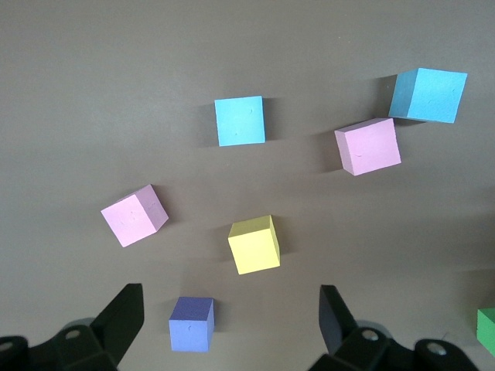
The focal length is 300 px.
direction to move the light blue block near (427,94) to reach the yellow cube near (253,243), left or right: left
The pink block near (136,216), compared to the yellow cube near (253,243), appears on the left side in the image.
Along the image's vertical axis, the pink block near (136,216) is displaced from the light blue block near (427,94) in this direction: down.
